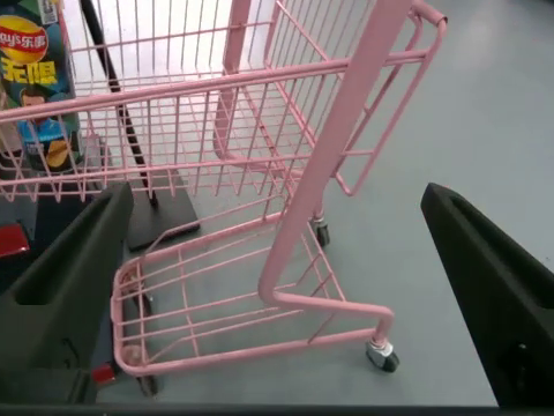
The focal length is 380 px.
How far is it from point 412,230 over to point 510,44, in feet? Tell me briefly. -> In the real scene, point 412,230 and point 510,44 are separated by 4.6 feet, point to point.
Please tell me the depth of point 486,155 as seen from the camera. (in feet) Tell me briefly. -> The camera sees point 486,155 at a depth of 4.8 feet.
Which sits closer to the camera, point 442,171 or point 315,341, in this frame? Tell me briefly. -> The nearer to the camera, of point 442,171 and point 315,341, is point 315,341.
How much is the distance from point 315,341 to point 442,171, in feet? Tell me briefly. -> The distance of point 315,341 from point 442,171 is about 2.8 feet.
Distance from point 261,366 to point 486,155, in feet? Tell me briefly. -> From point 486,155 to point 261,366 it is 3.7 feet.
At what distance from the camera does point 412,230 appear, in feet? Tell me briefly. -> Point 412,230 sits 4.0 feet from the camera.
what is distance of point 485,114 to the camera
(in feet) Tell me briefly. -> The distance from the camera to point 485,114 is 5.3 feet.
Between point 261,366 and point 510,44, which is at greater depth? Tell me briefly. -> Comparing how far point 261,366 and point 510,44 are from the camera, the farther is point 510,44.
